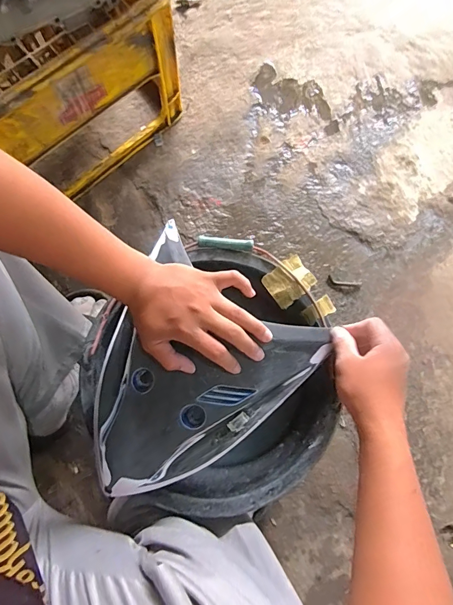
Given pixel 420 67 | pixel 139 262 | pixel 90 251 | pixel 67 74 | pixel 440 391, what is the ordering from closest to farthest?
pixel 90 251 < pixel 139 262 < pixel 67 74 < pixel 440 391 < pixel 420 67

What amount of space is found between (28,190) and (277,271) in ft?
0.990

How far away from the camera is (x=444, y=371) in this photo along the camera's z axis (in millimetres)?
727

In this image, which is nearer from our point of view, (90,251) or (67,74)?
(90,251)

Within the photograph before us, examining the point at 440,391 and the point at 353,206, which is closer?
the point at 440,391

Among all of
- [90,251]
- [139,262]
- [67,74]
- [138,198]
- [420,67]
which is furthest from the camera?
[420,67]

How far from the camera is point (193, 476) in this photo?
1.651 ft

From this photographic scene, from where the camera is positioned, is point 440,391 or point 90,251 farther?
point 440,391

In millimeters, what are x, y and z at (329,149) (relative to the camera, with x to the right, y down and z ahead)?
(228, -337, 829)

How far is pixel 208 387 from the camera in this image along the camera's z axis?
1.424 feet

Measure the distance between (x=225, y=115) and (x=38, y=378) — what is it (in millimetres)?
671

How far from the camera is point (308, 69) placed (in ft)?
2.877

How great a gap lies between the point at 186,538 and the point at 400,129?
88.8 centimetres

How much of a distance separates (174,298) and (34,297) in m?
0.216

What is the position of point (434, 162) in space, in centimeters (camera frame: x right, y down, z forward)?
(45.9, -30.9, 82.5)

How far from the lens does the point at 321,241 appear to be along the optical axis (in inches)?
30.94

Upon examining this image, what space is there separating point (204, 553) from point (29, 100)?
62.7 cm

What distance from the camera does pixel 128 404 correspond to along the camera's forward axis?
45.2 centimetres

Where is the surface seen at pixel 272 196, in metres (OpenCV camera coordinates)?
(0.097, -0.226, 0.800)

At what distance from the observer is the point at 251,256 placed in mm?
502

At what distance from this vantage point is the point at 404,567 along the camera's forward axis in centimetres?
27.8

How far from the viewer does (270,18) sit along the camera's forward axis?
2.947 ft

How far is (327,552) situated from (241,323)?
1.702ft
